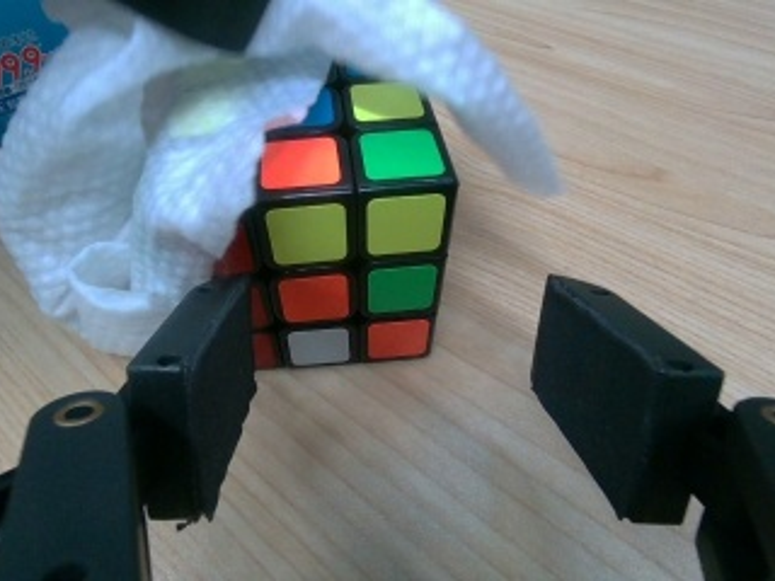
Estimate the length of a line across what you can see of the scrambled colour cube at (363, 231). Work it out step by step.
Actual size ≈ 3.4 cm
Edge pixels: (248, 211), (448, 246)
Size in the image = √((448 - 248)² + (246 - 211)²) = 203 px
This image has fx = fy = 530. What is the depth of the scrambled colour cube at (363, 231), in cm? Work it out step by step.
Depth = focal length × actual size / size in the image = 530 × 3.4 / 203 = 8.9 cm
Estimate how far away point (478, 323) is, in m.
0.142
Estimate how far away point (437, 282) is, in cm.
9.7
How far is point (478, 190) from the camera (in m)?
0.178
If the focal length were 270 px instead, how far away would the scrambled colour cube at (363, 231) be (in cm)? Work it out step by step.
Depth = focal length × actual size / size in the image = 270 × 3.4 / 203 = 4.5 cm
